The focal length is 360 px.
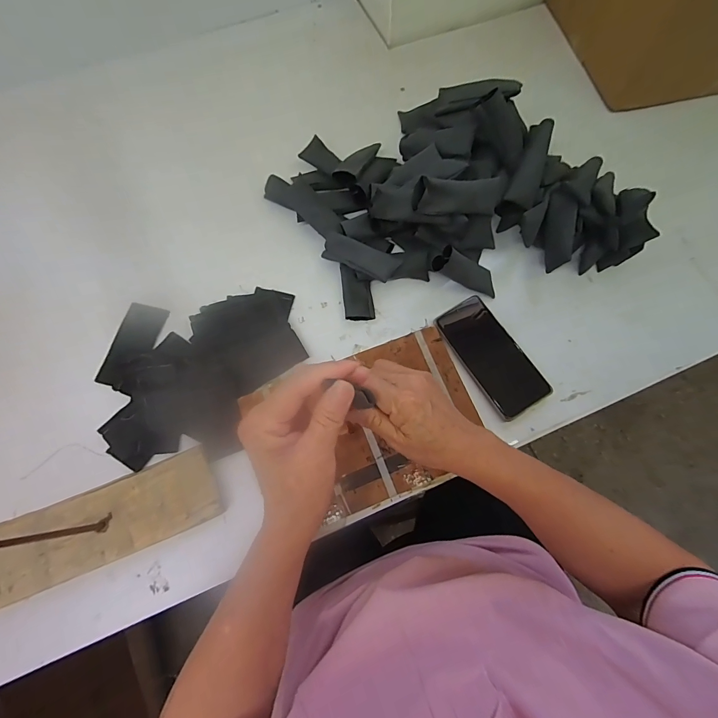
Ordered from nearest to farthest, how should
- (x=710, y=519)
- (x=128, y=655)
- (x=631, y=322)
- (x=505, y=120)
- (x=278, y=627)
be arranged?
1. (x=278, y=627)
2. (x=505, y=120)
3. (x=631, y=322)
4. (x=128, y=655)
5. (x=710, y=519)

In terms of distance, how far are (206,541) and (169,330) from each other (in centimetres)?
27.6

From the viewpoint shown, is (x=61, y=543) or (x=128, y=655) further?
(x=128, y=655)

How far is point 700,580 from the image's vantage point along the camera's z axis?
0.877ft

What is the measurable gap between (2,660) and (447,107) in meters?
0.830

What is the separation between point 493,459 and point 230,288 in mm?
406

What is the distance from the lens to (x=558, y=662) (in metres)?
0.246

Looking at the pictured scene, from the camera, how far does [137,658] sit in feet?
2.934

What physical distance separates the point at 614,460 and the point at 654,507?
175 mm

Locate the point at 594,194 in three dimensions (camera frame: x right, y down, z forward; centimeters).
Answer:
(30.3, -21.2, 46.6)

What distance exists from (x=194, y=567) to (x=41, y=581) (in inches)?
6.16

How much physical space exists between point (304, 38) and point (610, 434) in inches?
53.67

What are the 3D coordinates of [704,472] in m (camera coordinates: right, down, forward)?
(1.104, 0.364, 1.156)

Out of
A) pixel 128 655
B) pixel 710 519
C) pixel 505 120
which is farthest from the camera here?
pixel 710 519

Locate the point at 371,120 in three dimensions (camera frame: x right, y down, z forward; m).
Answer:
(0.021, -0.406, 0.617)

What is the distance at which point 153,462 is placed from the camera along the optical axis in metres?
0.442

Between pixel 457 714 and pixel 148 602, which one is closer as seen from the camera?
pixel 457 714

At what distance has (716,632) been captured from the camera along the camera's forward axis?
223 mm

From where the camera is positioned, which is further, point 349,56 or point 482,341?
point 349,56

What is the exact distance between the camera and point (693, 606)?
0.811 ft

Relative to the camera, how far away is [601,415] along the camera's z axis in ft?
3.949

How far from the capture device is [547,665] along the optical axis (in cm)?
24.7

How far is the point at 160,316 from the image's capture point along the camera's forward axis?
501 millimetres
